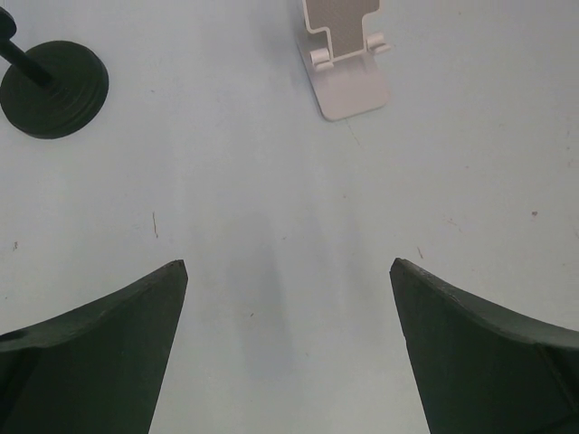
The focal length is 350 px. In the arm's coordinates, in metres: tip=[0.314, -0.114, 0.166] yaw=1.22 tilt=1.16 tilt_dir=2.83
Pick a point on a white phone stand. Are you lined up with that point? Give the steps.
White phone stand: at (348, 83)
Spot straight below the gripper: (308, 290)
Error right in the image: about 0.043 m
Error up in the image: about 0.196 m
Image right, in the arm's axes = (cos(yaw), sin(yaw)) = (cos(1.22), sin(1.22)) = (0.344, 0.939)
Image up, in the arm's axes = (-sin(yaw), cos(yaw)) = (-0.939, 0.344)
Move = error right * image right + error up * image up = 0.043 * (0.344, 0.939) + 0.196 * (-0.939, 0.344) = (-0.169, 0.108) m
Target = tip + move = (0.314, -0.114) + (-0.169, 0.108) = (0.145, -0.006) m
Length of the move = sqrt((-0.169)^2 + 0.108^2) = 0.201 m
Lined up (within 0.02 m)? 0.201 >= 0.02, so no
